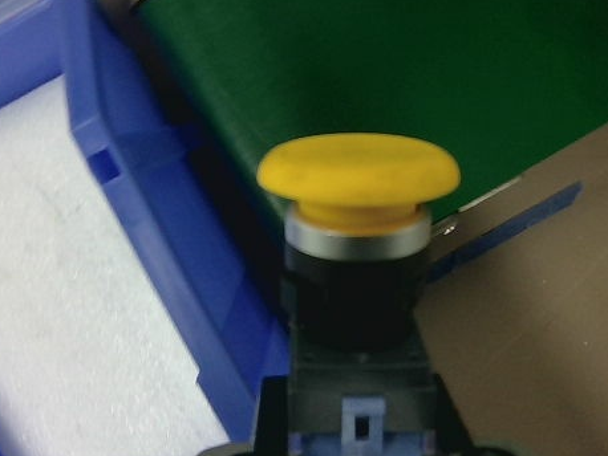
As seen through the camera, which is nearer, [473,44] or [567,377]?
[473,44]

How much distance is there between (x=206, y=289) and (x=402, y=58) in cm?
12.3

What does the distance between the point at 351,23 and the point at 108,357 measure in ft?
0.67

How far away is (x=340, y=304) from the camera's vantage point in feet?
0.44

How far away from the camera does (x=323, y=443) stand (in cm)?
13.2

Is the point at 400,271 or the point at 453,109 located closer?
the point at 400,271

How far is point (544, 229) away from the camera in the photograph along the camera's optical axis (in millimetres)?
335

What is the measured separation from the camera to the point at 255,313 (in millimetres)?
278

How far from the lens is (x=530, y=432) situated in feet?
1.18

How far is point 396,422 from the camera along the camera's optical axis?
12.9 centimetres

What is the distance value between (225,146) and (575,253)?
204 mm

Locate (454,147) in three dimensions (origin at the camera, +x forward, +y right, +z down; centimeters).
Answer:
(25.4, 6.3, -3.3)

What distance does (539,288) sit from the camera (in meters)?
0.34

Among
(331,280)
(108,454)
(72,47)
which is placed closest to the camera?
(331,280)

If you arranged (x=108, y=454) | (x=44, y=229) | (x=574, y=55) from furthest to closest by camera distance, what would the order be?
(x=108, y=454) → (x=44, y=229) → (x=574, y=55)

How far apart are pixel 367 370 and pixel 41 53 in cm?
22.3

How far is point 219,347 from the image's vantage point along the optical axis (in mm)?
228

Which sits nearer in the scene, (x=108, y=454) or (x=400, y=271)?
(x=400, y=271)

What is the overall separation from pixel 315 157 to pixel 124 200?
101 millimetres

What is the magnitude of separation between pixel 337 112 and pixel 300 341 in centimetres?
13.6

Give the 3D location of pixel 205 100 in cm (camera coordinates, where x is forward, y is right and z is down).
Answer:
(25.5, -4.1, -5.4)

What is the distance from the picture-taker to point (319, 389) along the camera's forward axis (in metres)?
0.13

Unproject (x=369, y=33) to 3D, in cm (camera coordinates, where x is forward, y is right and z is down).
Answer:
(24.6, 2.7, -7.9)
